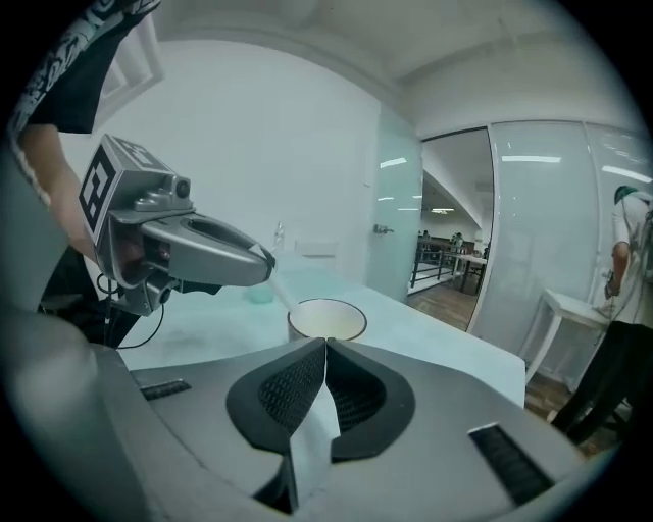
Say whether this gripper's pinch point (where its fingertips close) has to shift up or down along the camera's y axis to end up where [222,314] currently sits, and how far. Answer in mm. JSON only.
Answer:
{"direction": "down", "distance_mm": 55}

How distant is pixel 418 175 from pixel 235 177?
6.210 ft

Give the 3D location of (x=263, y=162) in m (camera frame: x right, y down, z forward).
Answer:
(-0.410, -0.642, 0.863)

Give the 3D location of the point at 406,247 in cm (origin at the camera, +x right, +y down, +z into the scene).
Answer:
(91.4, -16.1, 165.0)

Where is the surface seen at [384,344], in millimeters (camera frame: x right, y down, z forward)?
(99, 144, 240)

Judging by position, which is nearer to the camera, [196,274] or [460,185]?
[196,274]

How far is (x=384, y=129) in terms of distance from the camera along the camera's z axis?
1.216 m

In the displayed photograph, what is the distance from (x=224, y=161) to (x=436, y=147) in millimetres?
2724

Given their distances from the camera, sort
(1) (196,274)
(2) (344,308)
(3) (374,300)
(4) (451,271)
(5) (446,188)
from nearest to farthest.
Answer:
1. (1) (196,274)
2. (2) (344,308)
3. (3) (374,300)
4. (5) (446,188)
5. (4) (451,271)

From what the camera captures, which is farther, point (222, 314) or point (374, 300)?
point (374, 300)

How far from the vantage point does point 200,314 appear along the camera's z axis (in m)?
0.253

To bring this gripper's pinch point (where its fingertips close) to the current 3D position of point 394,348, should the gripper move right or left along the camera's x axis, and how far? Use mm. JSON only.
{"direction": "right", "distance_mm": 121}

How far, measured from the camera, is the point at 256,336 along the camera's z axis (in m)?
0.229

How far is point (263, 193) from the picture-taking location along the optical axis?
911 millimetres

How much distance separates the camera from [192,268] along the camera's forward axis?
87 mm

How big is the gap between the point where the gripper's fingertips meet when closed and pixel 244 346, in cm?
17.4

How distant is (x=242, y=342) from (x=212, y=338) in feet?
0.171

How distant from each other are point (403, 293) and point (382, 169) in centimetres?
143.6

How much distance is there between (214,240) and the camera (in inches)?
3.96

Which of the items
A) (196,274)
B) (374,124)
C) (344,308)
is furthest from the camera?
(374,124)

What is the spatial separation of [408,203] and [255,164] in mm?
1527

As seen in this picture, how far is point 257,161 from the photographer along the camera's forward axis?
844mm

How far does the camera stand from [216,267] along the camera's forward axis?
0.095 m

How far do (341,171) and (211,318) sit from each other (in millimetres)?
1258

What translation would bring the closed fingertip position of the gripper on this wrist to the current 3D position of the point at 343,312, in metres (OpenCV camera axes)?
(0.025, 0.004, 0.061)

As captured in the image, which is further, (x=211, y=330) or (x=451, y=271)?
(x=451, y=271)

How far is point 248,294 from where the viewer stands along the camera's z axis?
339 millimetres
